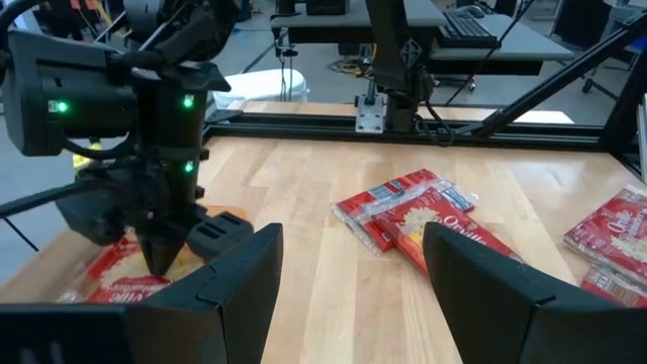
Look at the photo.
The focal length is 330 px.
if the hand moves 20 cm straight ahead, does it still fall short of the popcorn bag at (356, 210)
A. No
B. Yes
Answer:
B.
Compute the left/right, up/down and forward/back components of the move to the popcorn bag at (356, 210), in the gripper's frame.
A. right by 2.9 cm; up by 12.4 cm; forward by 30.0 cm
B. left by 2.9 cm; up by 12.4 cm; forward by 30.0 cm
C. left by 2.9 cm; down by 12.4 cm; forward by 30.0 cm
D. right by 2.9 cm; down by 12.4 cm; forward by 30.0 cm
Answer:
D.
